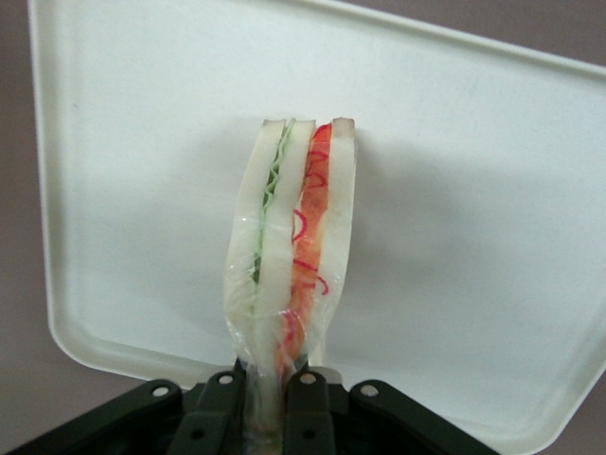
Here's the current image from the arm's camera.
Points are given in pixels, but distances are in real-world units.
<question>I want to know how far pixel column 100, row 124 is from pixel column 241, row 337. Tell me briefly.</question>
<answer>Roughly 16.4 cm.</answer>
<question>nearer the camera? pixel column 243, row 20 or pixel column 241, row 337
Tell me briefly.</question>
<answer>I'd say pixel column 241, row 337.</answer>
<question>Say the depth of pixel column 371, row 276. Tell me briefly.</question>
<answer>24.0 cm or so.</answer>
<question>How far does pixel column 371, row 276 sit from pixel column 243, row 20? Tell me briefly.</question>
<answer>They're about 16.6 cm apart.</answer>
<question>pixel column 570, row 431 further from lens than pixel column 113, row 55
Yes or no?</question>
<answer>Yes.</answer>
